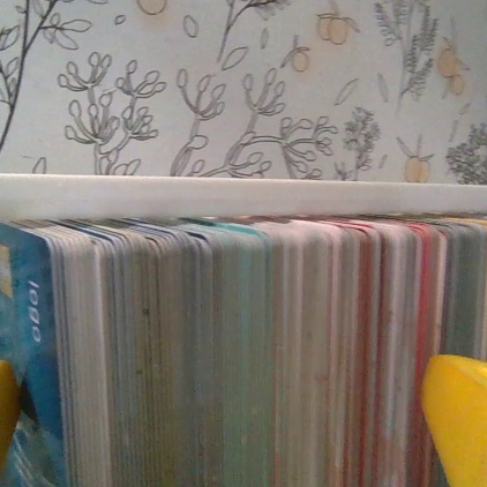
Right now, the white tray at <190, 196> is 39 mm from the gripper tips.
From the end effector fingertips to the on-edge credit cards at <190, 337> it is 16 mm.
